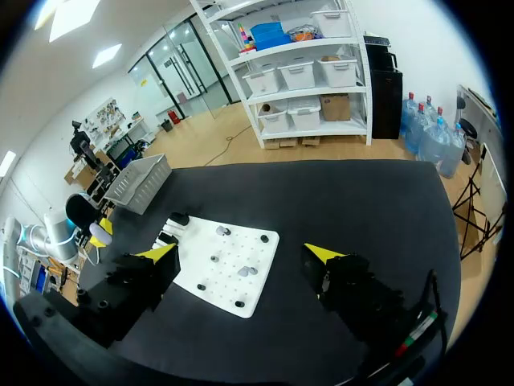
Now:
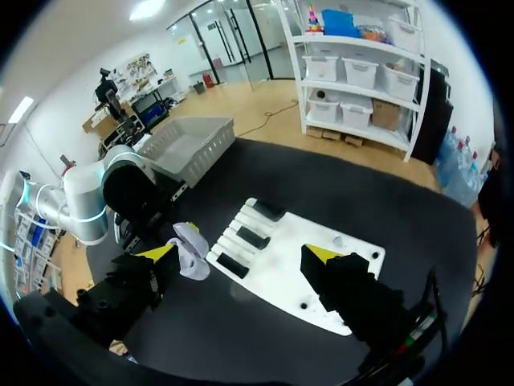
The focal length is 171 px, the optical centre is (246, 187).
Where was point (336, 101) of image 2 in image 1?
[284, 110]
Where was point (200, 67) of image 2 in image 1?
[164, 105]
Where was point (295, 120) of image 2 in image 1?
[253, 137]
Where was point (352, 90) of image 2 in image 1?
[294, 94]
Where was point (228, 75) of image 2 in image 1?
[193, 108]
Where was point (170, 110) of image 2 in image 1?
[143, 152]
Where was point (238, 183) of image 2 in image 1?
[168, 204]
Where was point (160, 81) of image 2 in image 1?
[129, 125]
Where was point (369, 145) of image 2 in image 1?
[328, 141]
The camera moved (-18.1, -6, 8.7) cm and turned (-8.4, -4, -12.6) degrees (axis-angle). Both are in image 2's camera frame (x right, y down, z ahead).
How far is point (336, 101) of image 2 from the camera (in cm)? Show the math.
In image 1: (284, 110)
Lens distortion: too large to triangulate
Depth by eye ≈ 122.7 cm
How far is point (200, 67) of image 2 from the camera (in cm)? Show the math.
In image 1: (164, 105)
Lens distortion: too large to triangulate
Depth by eye ≈ 358.1 cm
